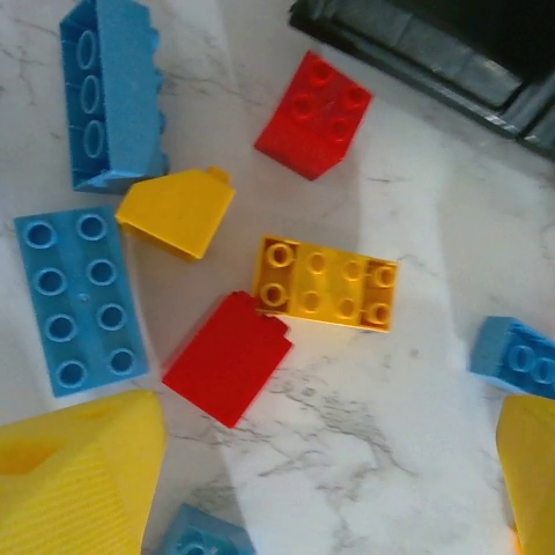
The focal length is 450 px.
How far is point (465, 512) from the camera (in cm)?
23.3
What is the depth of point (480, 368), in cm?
22.6
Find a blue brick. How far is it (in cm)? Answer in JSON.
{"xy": [69, 297], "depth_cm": 15.6}
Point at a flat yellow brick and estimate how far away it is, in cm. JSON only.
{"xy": [325, 283], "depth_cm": 18.9}
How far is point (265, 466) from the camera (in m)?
0.197
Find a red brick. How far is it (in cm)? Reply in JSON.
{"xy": [228, 356], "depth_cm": 16.3}
